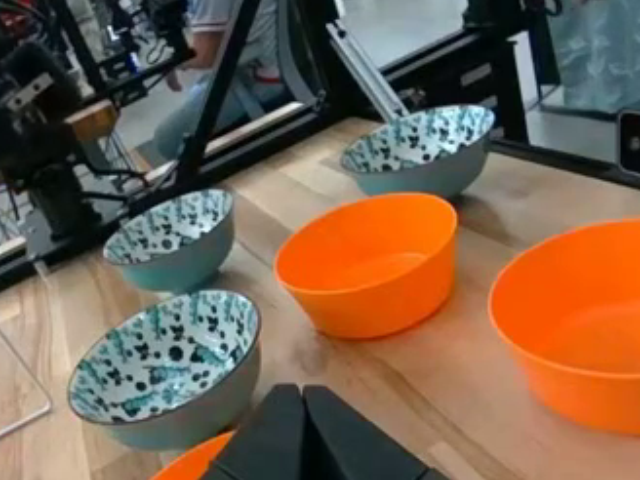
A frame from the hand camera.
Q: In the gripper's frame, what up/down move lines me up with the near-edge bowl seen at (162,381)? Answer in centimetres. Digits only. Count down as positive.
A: 13.1
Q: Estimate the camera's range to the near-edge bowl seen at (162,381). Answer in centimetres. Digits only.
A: 41.6
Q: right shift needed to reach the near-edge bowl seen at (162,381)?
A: nope
